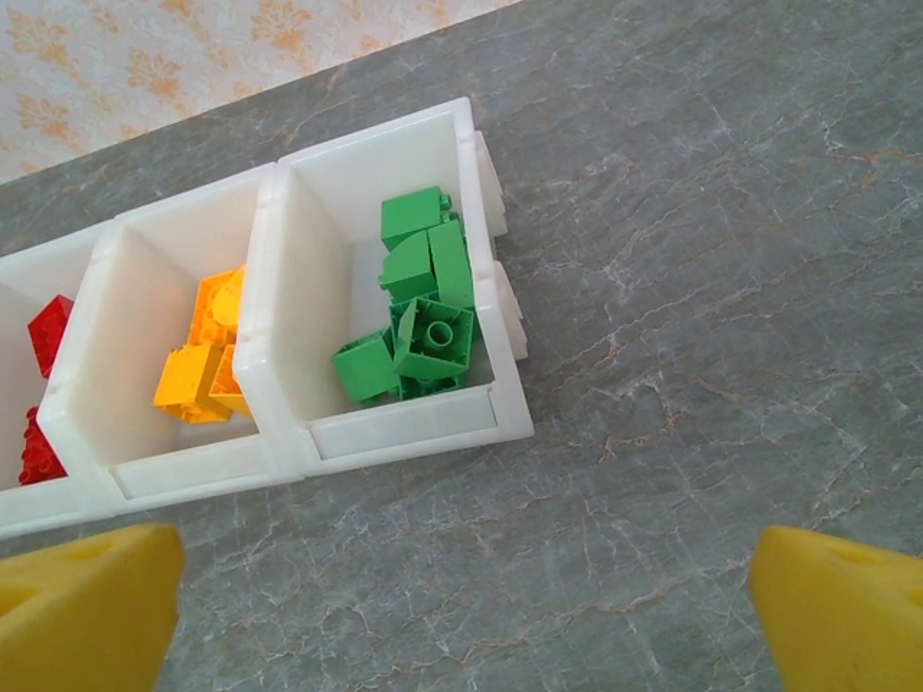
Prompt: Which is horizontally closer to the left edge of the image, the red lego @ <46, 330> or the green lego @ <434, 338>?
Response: the red lego

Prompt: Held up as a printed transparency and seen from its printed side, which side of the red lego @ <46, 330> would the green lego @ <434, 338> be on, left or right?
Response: right

